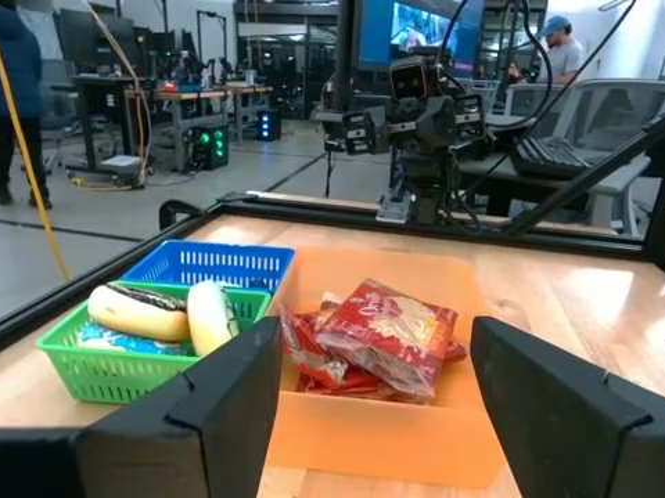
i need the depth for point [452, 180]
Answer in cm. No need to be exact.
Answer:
That's 73 centimeters.
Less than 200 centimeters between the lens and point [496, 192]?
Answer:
yes
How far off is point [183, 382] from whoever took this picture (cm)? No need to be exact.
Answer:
Looks like 7 centimeters.
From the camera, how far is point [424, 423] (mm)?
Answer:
About 269 millimeters.
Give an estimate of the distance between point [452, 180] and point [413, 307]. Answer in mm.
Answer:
Somewhere around 365 millimeters.
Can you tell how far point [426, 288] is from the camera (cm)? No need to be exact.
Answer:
I'd estimate 50 centimeters.
